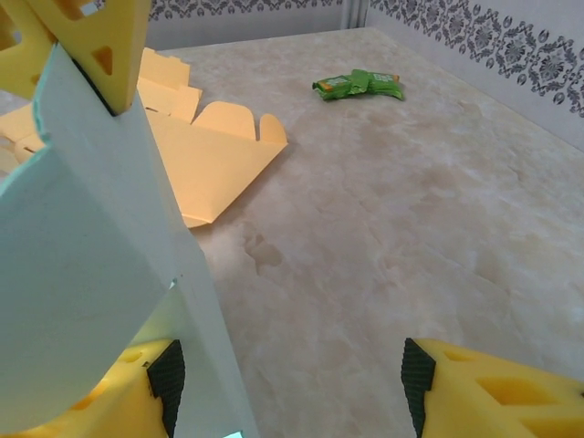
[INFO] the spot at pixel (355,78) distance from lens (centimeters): 53
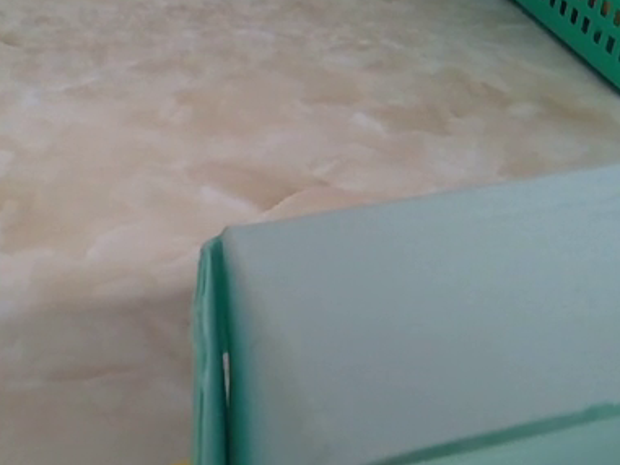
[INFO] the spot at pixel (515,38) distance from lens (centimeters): 37
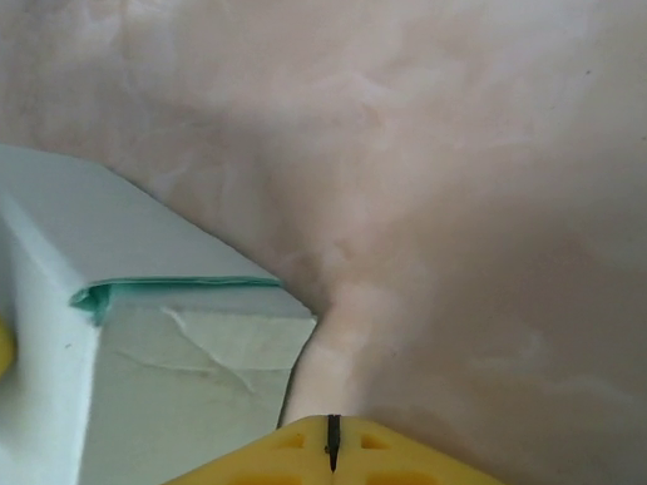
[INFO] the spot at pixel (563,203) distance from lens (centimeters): 7
